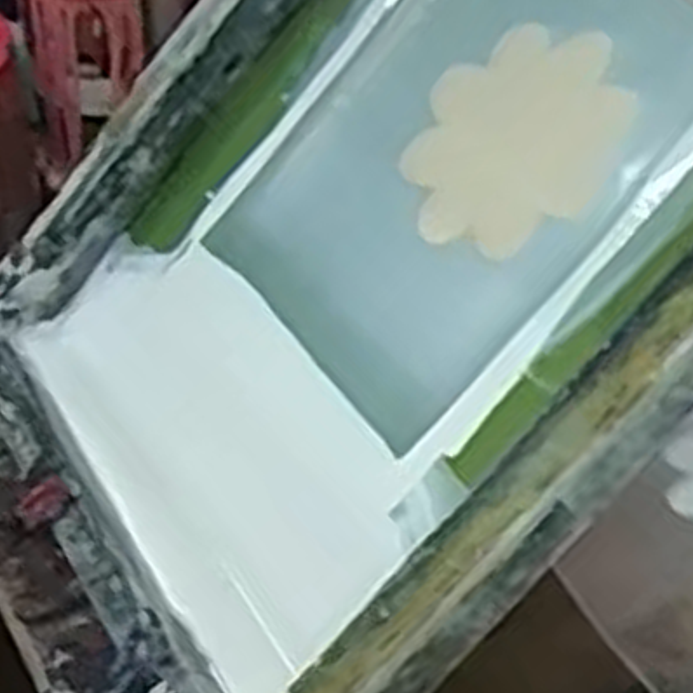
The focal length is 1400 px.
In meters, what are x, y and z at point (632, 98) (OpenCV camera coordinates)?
(0.123, -0.107, 0.621)

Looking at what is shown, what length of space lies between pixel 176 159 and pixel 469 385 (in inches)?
9.59

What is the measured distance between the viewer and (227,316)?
0.784 metres

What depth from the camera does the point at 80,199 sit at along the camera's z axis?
2.502 ft

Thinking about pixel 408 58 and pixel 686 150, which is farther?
pixel 408 58

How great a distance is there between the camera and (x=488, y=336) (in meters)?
0.616

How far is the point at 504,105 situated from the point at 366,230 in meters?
0.086

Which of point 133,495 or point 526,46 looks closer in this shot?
point 526,46

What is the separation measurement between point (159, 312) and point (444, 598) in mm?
301

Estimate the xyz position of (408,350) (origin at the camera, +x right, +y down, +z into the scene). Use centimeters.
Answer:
(2.8, 0.2, 64.0)

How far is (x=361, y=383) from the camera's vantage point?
2.131 ft

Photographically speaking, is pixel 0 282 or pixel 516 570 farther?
pixel 0 282

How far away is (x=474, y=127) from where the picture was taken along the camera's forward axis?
66.4 centimetres

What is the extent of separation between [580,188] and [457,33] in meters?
0.119

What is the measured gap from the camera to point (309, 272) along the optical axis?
0.699 meters

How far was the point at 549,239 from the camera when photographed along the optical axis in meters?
0.610

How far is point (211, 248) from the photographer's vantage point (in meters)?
0.745

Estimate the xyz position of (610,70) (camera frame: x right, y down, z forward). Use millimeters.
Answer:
(116, -121, 632)

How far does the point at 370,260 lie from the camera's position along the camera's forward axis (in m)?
0.673

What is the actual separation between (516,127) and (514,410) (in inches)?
5.35

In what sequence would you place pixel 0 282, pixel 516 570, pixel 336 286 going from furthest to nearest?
pixel 0 282
pixel 336 286
pixel 516 570

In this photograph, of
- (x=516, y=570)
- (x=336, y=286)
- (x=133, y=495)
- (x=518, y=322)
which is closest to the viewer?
(x=516, y=570)

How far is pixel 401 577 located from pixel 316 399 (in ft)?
0.955
